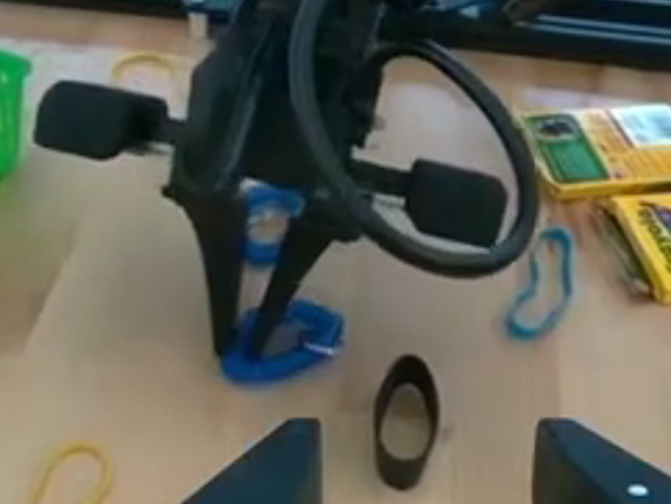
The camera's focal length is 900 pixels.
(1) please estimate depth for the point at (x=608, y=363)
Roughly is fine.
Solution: Around 404 mm.
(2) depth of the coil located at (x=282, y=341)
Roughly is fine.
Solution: Around 395 mm.
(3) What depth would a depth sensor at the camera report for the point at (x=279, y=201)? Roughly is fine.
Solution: Around 453 mm.
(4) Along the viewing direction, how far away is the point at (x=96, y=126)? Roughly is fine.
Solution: Around 356 mm.
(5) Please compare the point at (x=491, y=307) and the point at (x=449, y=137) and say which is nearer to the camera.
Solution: The point at (x=491, y=307).
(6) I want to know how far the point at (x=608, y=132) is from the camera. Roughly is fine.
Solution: Around 520 mm.
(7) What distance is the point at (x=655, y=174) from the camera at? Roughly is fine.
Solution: Around 494 mm.
